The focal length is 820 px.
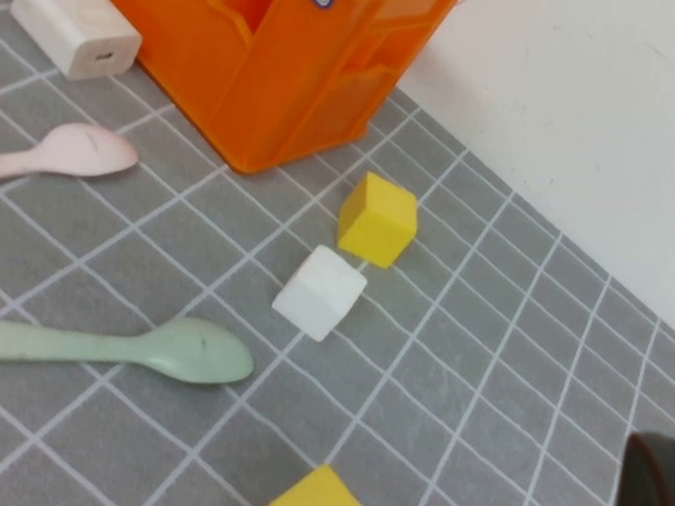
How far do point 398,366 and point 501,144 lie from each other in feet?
0.878

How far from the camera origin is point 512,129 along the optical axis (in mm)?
639

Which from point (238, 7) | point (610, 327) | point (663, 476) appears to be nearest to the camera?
point (663, 476)

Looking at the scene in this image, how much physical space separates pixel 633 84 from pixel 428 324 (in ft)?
0.811

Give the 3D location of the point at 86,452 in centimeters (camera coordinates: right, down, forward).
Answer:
(-9.7, 7.8, 32.1)

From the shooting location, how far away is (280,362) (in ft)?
1.320

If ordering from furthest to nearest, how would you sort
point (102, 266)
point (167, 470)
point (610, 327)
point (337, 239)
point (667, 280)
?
1. point (667, 280)
2. point (610, 327)
3. point (337, 239)
4. point (102, 266)
5. point (167, 470)

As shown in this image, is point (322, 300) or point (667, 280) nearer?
point (322, 300)

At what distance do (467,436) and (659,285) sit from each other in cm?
27.3

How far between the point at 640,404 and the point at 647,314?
0.348 ft

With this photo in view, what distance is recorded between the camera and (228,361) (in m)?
0.371

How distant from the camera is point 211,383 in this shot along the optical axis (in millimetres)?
363

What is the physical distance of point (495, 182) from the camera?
63.7 cm

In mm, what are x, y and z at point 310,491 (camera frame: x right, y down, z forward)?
(-11, 93, 318)

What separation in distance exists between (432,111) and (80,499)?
1.454 feet

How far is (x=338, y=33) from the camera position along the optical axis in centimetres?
41.3

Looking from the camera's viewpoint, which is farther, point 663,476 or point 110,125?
point 110,125

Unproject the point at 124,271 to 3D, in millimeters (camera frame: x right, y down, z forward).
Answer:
(-100, 9, 388)

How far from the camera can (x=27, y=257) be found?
367mm

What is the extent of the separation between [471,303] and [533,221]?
0.457 ft

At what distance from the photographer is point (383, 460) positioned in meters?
0.397

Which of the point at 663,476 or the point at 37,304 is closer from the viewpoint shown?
the point at 663,476

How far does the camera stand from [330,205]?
50.8 cm
